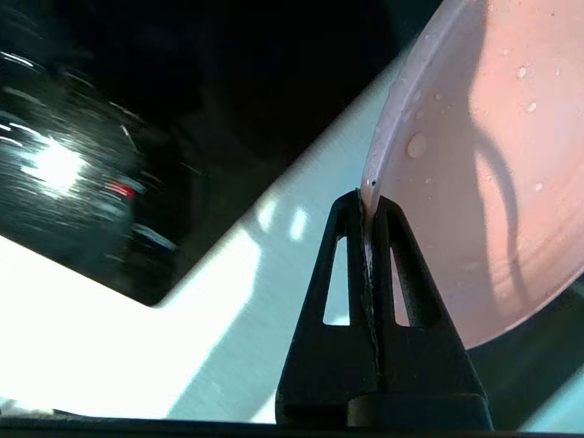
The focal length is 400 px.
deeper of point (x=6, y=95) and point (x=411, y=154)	point (x=6, y=95)
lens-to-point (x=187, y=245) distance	25.8cm
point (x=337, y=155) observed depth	26.9cm
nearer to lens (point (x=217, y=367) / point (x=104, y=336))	point (x=104, y=336)
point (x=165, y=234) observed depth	24.9cm
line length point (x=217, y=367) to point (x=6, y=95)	22.3cm
